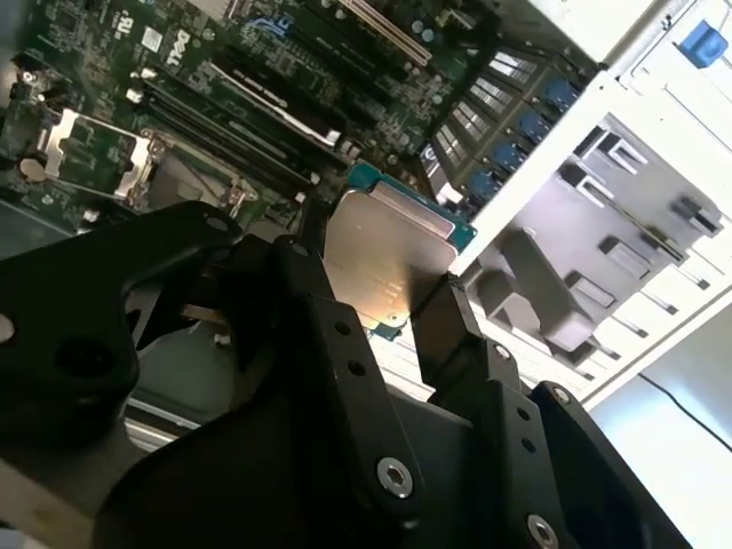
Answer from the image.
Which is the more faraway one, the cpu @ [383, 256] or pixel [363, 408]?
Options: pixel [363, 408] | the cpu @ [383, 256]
the cpu @ [383, 256]
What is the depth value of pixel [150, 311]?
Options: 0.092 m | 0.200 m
0.092 m
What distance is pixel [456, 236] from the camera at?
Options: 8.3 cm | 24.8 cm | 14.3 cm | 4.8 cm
14.3 cm
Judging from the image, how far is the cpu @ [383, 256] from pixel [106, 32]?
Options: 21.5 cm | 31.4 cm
31.4 cm
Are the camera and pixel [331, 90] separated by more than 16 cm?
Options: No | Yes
Yes
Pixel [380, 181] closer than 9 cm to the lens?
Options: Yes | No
No
